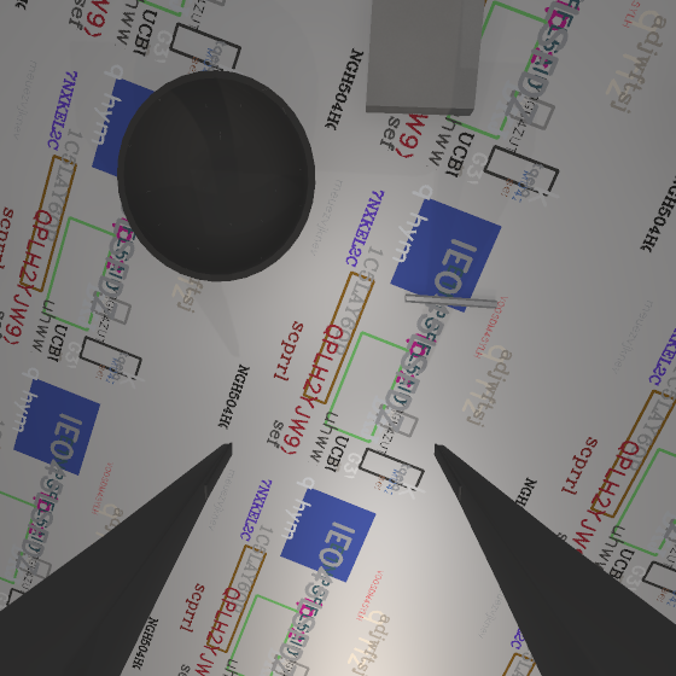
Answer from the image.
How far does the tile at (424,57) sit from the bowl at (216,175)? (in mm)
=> roughly 108 millimetres
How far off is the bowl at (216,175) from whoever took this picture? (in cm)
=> roughly 17.3 centimetres
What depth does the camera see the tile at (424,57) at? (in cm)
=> roughly 16.0 centimetres
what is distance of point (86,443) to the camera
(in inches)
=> roughly 7.8 inches
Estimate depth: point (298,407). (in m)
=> roughly 0.189 metres
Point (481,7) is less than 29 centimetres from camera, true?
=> yes
